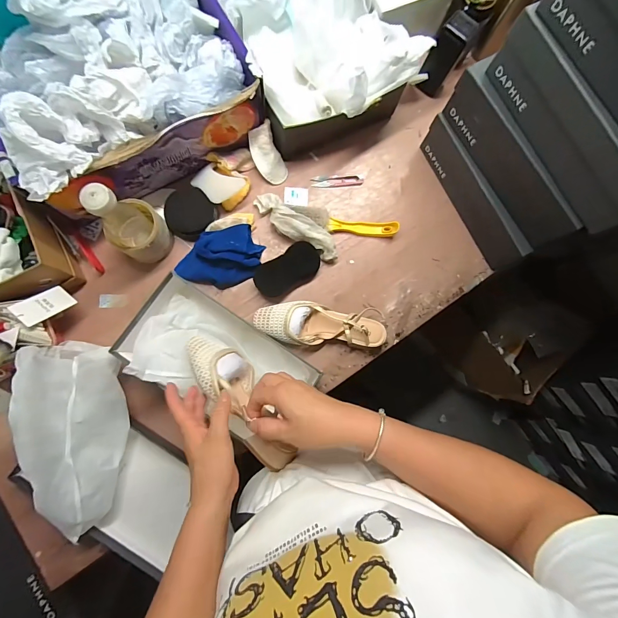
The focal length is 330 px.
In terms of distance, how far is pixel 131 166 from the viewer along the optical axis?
0.536m

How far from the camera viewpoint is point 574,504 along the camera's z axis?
0.983 feet

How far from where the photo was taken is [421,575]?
0.669 ft

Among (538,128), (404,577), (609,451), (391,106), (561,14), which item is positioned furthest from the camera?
(609,451)

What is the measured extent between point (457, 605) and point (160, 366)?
17.86 inches

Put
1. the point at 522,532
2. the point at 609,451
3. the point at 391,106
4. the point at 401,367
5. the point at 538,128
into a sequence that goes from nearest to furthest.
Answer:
the point at 522,532 → the point at 538,128 → the point at 391,106 → the point at 609,451 → the point at 401,367

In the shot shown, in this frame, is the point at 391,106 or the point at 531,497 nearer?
the point at 531,497

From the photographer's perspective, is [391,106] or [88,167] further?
[391,106]

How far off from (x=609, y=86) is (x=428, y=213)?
0.311 m

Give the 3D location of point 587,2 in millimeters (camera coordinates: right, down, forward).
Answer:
(305, -336, 365)

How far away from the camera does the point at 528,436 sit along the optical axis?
48.82 inches

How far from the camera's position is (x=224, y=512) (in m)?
0.360

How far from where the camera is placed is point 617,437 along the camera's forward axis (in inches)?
33.33

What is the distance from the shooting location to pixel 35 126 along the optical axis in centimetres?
45.3

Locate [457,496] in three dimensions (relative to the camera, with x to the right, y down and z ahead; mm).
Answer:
(144, 182, 323)

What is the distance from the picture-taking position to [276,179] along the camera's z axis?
2.132ft

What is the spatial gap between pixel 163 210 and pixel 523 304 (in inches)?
38.59

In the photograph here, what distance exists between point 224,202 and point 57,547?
65.0cm

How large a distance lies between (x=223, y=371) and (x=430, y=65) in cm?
68.9

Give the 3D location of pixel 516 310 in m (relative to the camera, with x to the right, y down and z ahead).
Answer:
(0.607, 0.004, 0.972)

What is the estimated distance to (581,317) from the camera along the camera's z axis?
0.973 m

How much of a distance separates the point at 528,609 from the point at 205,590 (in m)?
0.282

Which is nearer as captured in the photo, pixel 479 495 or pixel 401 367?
pixel 479 495
